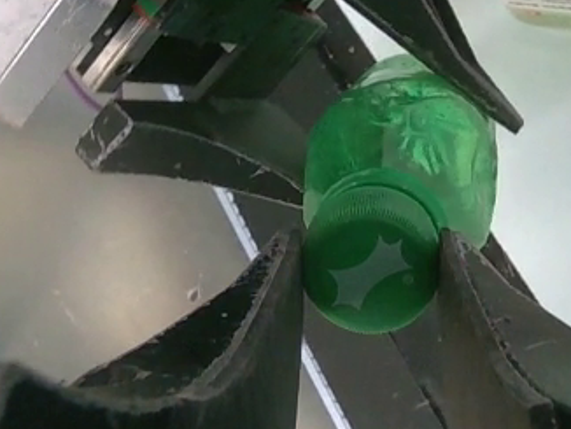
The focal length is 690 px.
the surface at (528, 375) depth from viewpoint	7 centimeters
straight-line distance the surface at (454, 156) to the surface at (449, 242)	5 centimeters
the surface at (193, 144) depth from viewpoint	21 centimeters
